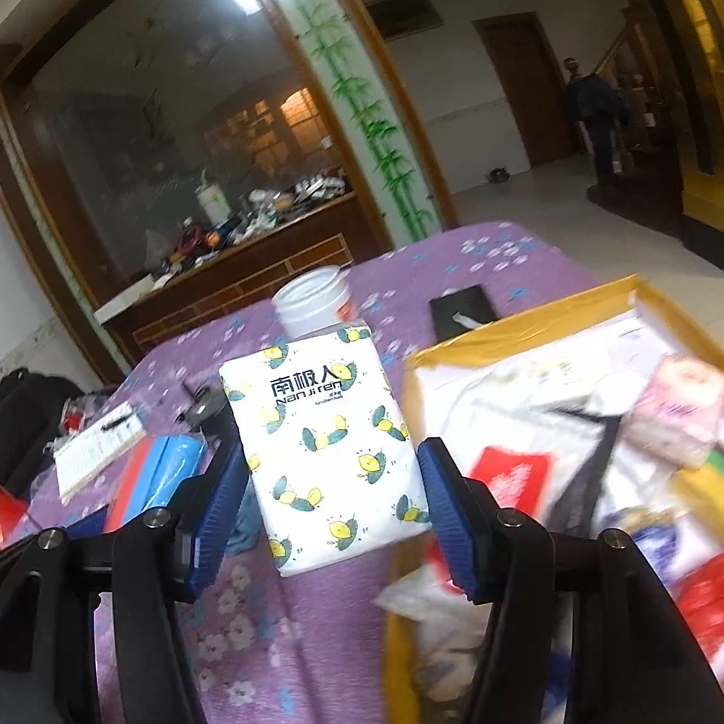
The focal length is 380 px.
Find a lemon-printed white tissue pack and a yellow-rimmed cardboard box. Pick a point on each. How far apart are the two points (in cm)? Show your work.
Lemon-printed white tissue pack: pixel (330, 452), depth ≈ 10.9 cm
Yellow-rimmed cardboard box: pixel (519, 327), depth ≈ 29.7 cm
Gap in the image plane ≈ 16.8 cm
Depth gap = 29.7 − 10.9 = 18.8 cm
Distance = √(gap in the image plane² + depth gap²) = √(16.8² + 18.8²) = 25.2 cm
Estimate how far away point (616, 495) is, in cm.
15.3
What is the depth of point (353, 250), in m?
1.268
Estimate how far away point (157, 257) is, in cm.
151.6
